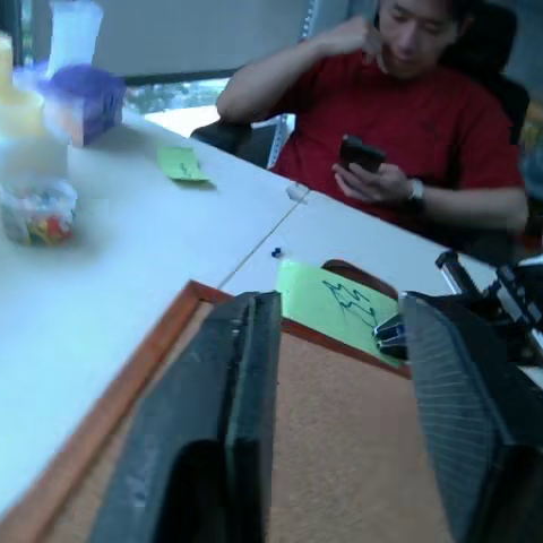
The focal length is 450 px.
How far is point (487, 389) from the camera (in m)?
0.065
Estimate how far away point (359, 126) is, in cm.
89.5
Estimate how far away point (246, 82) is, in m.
0.891
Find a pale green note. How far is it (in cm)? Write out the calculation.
Location: (178, 161)
Endpoints: (158, 164), (198, 164)
Size in the image = 198 - 158 = 40 px
True size ≈ 5.5 cm
Distance = focal length × true size / size in the image = 450 × 5.5 / 40 = 61.9 cm
